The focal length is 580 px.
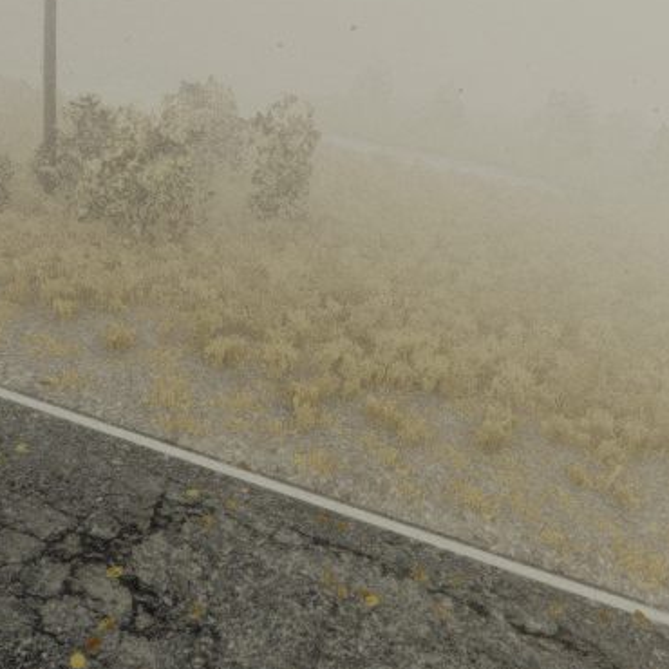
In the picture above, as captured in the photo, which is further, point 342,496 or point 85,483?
point 342,496

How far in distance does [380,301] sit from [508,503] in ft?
18.6

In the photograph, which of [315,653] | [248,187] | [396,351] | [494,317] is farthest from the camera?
[248,187]

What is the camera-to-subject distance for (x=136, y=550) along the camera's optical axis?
5.60 metres

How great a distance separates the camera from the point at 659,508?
25.5 ft

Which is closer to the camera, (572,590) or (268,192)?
(572,590)

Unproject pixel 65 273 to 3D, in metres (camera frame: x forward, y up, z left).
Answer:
(10.74, 1.13, 5.08)

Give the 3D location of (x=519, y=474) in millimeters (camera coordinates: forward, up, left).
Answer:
(7882, -1901, -2488)

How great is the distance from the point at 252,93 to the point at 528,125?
17706 mm

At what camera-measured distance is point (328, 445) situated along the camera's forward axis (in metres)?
7.84

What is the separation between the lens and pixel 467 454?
8.14 metres

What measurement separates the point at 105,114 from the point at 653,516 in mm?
13874

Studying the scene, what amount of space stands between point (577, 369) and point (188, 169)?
8.92 m

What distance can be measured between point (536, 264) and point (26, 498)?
12436 mm

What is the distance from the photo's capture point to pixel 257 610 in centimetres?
525

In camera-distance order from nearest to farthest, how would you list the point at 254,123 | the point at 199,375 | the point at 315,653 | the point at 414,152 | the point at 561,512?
the point at 315,653, the point at 561,512, the point at 199,375, the point at 254,123, the point at 414,152

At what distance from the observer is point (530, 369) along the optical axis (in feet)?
34.0

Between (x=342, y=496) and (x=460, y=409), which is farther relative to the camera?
(x=460, y=409)

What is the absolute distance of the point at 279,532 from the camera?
6140mm

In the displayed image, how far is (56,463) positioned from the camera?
648cm

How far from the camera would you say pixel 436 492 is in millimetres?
7363

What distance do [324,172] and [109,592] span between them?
1684 cm
